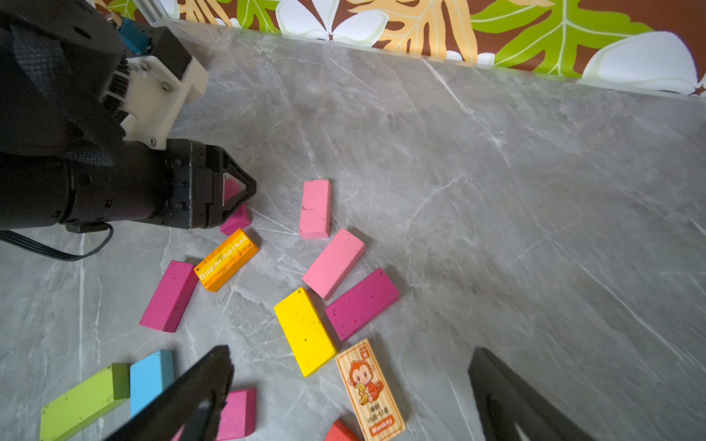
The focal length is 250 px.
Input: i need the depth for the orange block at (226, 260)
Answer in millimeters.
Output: 247 mm.
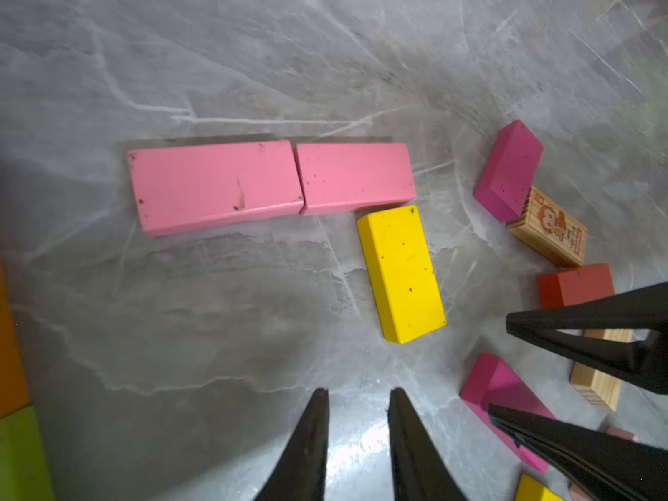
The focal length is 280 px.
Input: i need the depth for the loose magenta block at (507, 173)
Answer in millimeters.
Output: 169 mm.
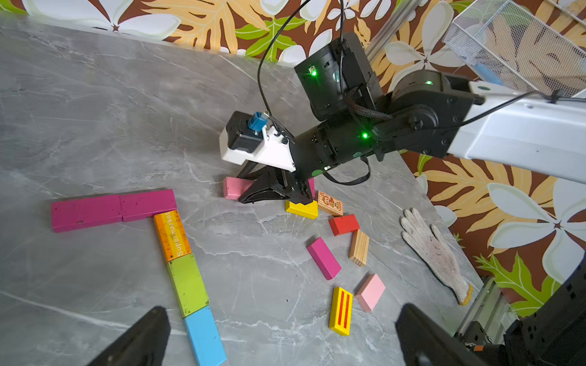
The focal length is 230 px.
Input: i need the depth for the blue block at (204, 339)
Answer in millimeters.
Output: 250 mm.
